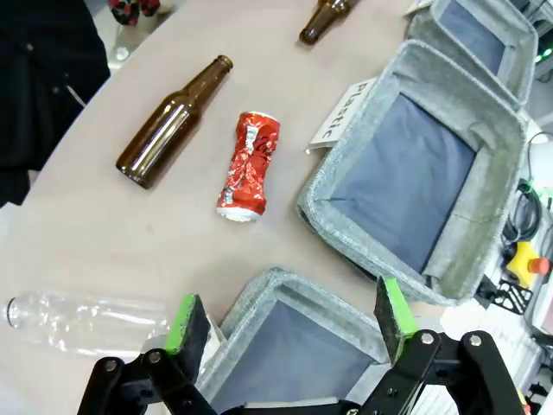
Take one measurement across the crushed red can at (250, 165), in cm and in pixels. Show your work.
Actual size ≈ 12.5 cm
Opposite edges: (237, 220), (264, 114)
Apparent size = sqrt((264 - 237)^2 + (220 - 114)^2) = 109 px
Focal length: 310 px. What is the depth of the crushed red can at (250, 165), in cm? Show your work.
Distance from the camera = focal length * actual size / apparent size = 310 * 12.5 / 109 = 35.6 cm
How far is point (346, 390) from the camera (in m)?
0.367
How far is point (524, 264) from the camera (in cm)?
52.5
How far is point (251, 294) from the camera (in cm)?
32.7
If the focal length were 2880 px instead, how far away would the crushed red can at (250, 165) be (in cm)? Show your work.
Distance from the camera = focal length * actual size / apparent size = 2880 * 12.5 / 109 = 330.3 cm
